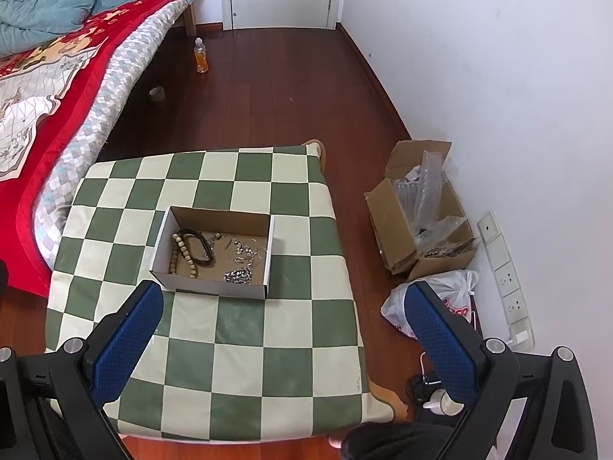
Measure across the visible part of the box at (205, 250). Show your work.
Actual size ≈ 19.6 cm
Endpoints: (156, 245), (270, 258)
Apparent size = √((270 - 156)² + (258 - 245)²) = 115 px
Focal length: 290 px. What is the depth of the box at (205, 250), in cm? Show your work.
Distance = focal length · actual size / apparent size = 290 · 19.6 / 115 = 49.4 cm
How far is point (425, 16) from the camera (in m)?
0.946
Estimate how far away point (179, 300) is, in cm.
44.7
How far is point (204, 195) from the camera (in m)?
0.575
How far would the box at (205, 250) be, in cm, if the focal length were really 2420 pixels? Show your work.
Distance = focal length · actual size / apparent size = 2420 · 19.6 / 115 = 412.5 cm
